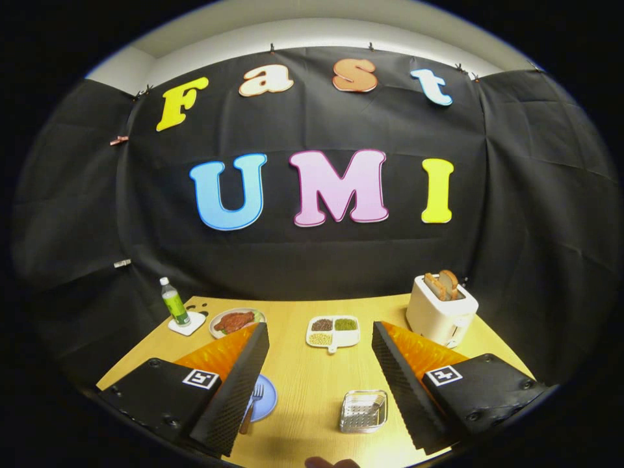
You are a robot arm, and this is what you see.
**Question:** For this photo, is the table at pixel (303, 383) or the surface at (247, 145) closer to the camera?
A. the table at pixel (303, 383) B. the surface at (247, 145)
**Answer:** A.

**Question:** Compute the norm of the vector from the table at pixel (303, 383) to the surface at (247, 145).
A. 1774 mm B. 918 mm
**Answer:** B.

**Question:** How far does the camera sit from the surface at (299, 120)?
A. 730 mm B. 183 mm C. 365 mm D. 1458 mm
**Answer:** A.

**Question:** Could you estimate how far the surface at (247, 273) is from the camera?
A. 429 mm B. 864 mm
**Answer:** B.

**Question:** quick check: the surface at (368, 363) or the surface at (253, 264) closer to cam?
A. the surface at (368, 363) B. the surface at (253, 264)
**Answer:** A.

**Question:** Estimate the distance from the camera to the surface at (387, 280).
A. 1427 mm B. 854 mm C. 2385 mm
**Answer:** B.

